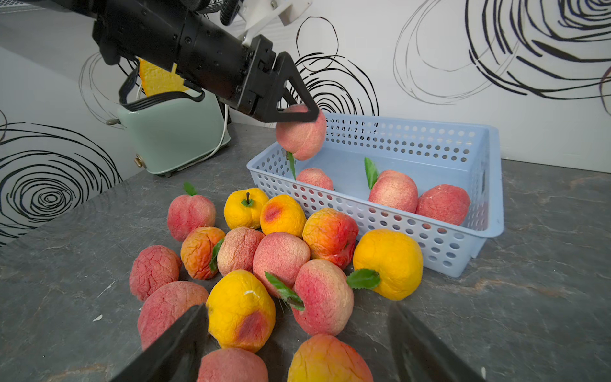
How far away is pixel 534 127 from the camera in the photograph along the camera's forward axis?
426mm

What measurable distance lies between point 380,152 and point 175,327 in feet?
1.564

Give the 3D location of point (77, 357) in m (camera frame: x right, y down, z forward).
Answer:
(-0.268, 0.182, 0.245)

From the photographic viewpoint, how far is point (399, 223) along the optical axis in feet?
0.854

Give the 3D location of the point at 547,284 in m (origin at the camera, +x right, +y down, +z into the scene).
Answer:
(0.267, 0.096, 0.252)

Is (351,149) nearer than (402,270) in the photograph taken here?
No

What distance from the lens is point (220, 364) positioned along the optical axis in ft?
0.556

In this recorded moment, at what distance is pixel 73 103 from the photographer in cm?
51.1

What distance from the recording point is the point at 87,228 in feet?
1.407

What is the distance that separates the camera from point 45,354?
0.820 feet

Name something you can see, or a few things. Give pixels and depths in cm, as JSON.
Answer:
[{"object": "table", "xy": [531, 299], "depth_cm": 24.2}]

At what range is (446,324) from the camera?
232 mm

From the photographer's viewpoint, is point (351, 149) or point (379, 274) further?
point (351, 149)

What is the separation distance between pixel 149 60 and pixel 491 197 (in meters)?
0.367

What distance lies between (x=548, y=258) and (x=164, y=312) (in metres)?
0.432

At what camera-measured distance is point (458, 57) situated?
1.429ft

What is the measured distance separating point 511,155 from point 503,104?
9.9cm

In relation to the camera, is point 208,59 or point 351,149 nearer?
point 208,59
